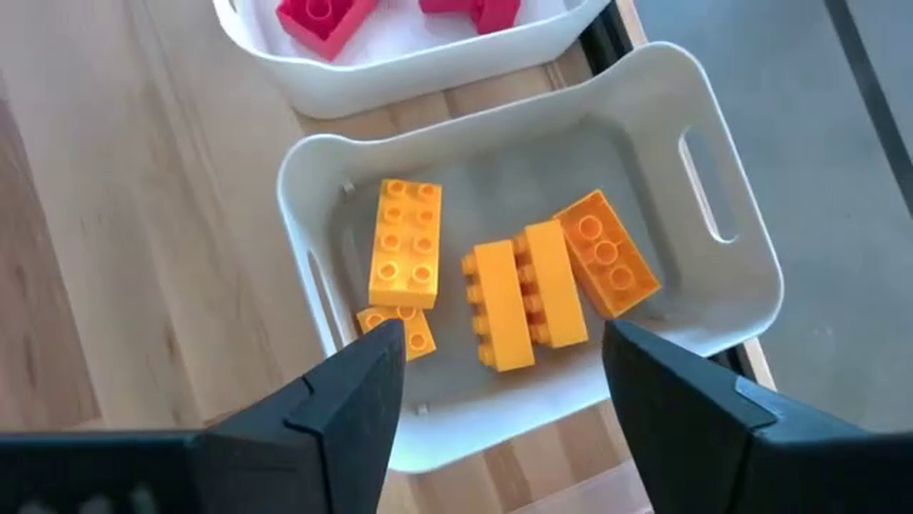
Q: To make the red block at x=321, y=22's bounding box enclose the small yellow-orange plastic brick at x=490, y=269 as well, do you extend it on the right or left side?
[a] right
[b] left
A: a
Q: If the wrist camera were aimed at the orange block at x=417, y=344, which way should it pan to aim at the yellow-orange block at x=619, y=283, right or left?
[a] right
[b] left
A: a
